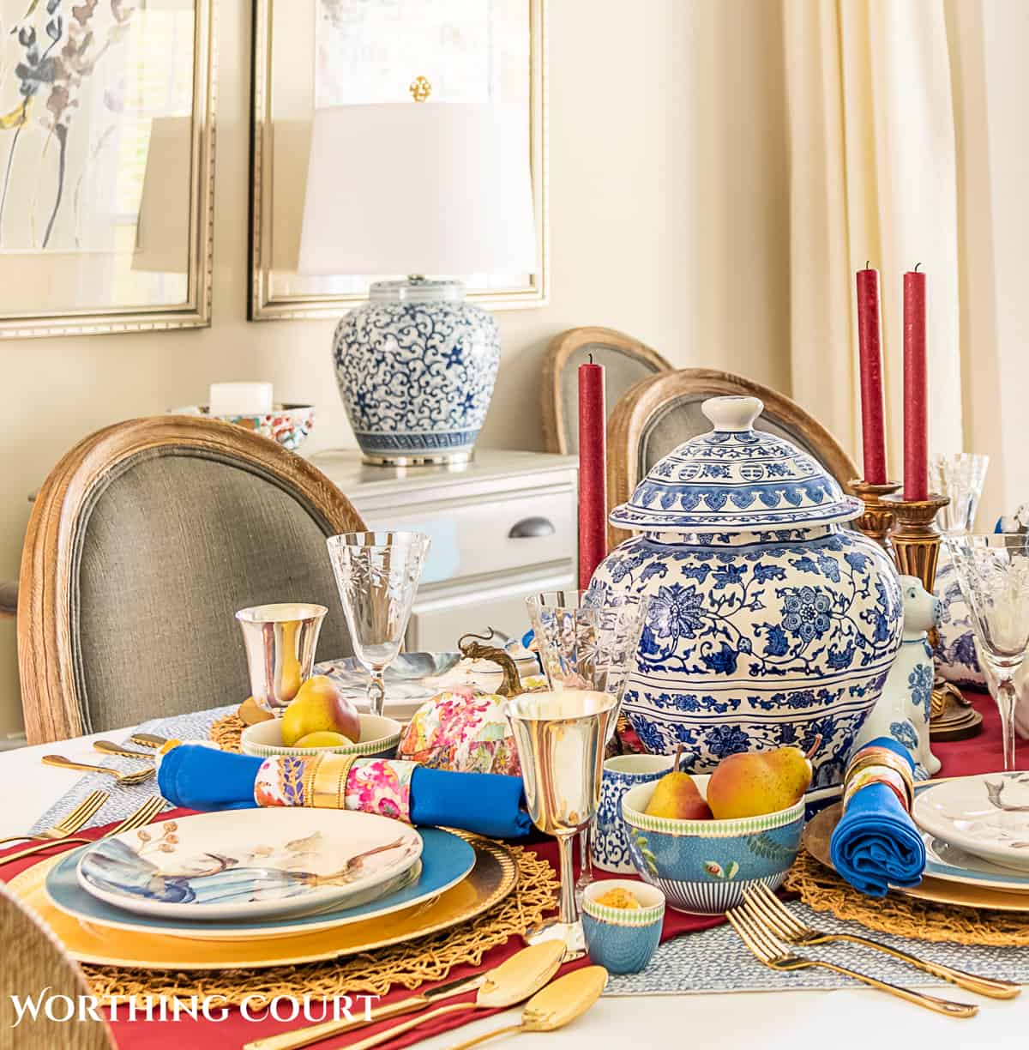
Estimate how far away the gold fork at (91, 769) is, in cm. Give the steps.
Opposite edges: (40, 761), (154, 776)
Actual size ≈ 8.6 cm
Size in pixels = √((154 − 40)² + (776 − 761)²) = 115 px
Focal length ≈ 2900 px
Depth = focal length × actual size ÷ size in pixels = 2900 × 8.6 ÷ 115 = 216.9 cm
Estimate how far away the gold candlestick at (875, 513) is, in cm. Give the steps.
Opposite edges: (897, 484), (890, 556)
Actual size ≈ 5.4 cm
Size in pixels = √((897 − 890)² + (556 − 484)²) = 72 px
Depth = focal length × actual size ÷ size in pixels = 2900 × 5.4 ÷ 72 = 217.5 cm
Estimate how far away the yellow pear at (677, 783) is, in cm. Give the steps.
Opposite edges: (680, 746), (680, 820)
Actual size ≈ 4.8 cm
Size in pixels = 820 − 746 = 74 px
Depth = focal length × actual size ÷ size in pixels = 2900 × 4.8 ÷ 74 = 188.1 cm
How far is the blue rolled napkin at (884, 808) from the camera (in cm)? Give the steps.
Opposite edges: (863, 745), (884, 896)
Actual size ≈ 9.6 cm
Size in pixels = √((884 − 863)² + (896 − 745)²) = 152 px
Depth = focal length × actual size ÷ size in pixels = 2900 × 9.6 ÷ 152 = 183.2 cm
